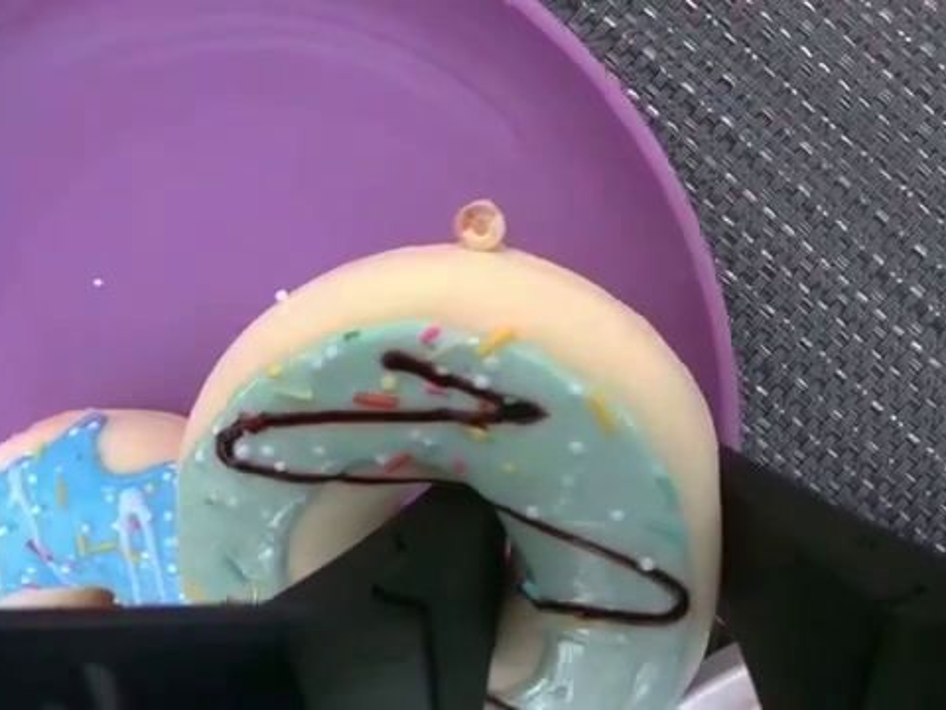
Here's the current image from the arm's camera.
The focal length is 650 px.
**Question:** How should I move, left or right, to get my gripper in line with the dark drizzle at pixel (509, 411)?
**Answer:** Easy: left.

